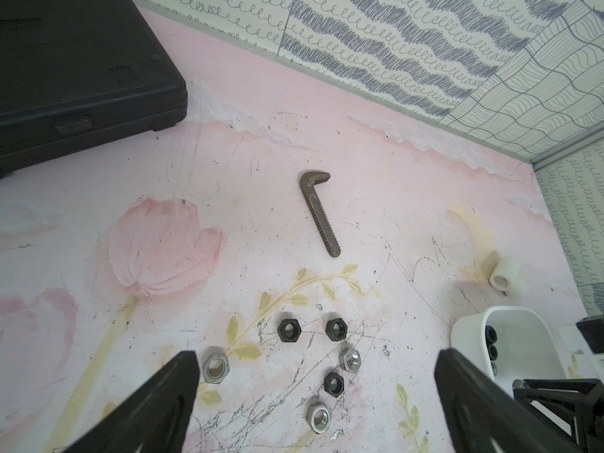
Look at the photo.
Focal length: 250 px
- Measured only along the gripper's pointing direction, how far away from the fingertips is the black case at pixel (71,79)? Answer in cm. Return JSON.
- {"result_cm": 23.5}
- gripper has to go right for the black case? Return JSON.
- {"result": false}
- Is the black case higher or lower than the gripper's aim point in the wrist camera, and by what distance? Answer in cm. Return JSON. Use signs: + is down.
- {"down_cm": -9.3}
